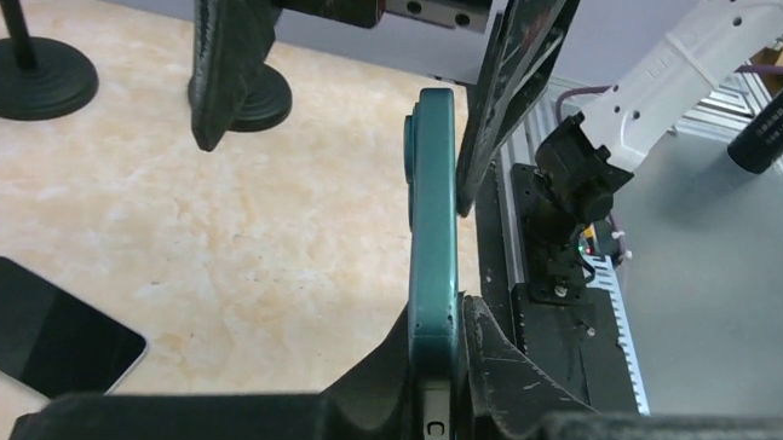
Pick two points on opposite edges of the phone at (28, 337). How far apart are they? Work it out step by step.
Physical size ≈ 7.1 cm
Opposite edges: (7, 375), (57, 288)
Apparent size = √((57 − 7)² + (375 − 288)²) = 100 px
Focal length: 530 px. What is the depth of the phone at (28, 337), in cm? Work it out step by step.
Depth = focal length × physical size / apparent size = 530 × 7.1 / 100 = 37.6 cm
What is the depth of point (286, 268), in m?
0.50
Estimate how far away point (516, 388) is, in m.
0.08
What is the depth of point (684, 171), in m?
0.78
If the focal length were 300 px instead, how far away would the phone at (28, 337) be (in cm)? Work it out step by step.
Depth = focal length × physical size / apparent size = 300 × 7.1 / 100 = 21.3 cm
